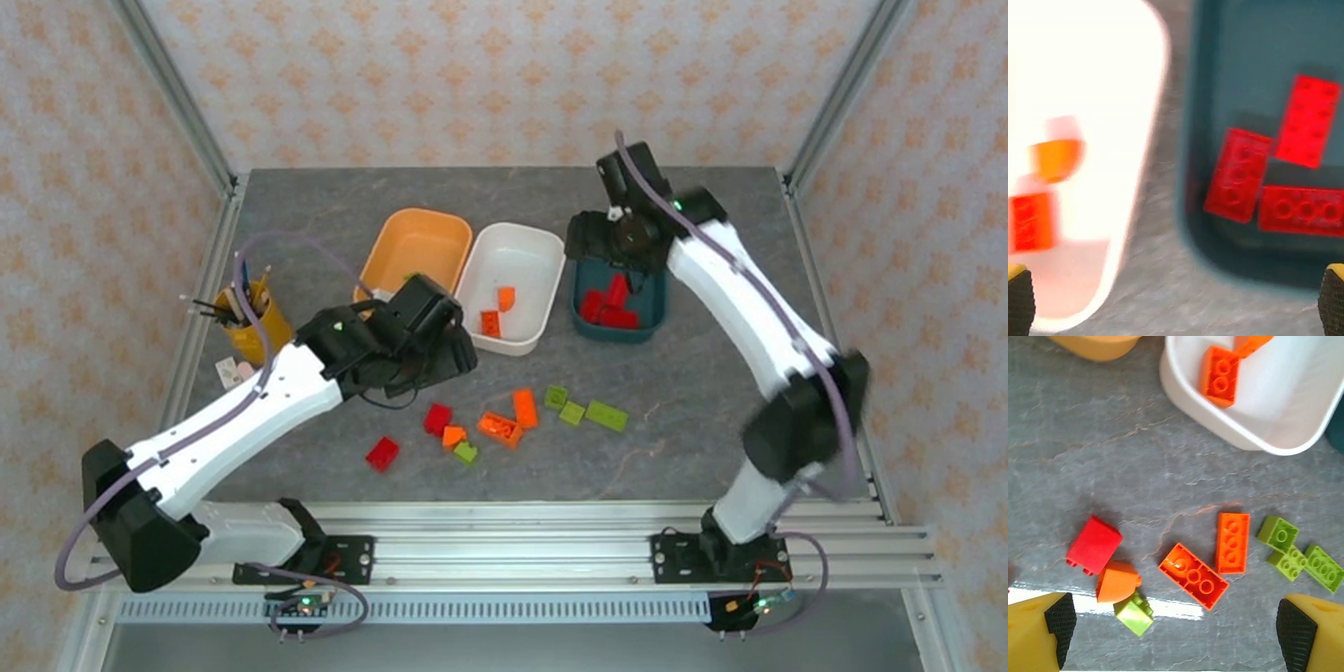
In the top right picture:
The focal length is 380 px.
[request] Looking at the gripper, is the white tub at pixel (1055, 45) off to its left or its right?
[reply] left
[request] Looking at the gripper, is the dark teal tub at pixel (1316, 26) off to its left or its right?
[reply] right
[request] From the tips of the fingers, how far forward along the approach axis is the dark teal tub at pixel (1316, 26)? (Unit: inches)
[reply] 9.4
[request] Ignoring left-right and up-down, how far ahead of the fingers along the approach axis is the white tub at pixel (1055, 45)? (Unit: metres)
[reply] 0.279
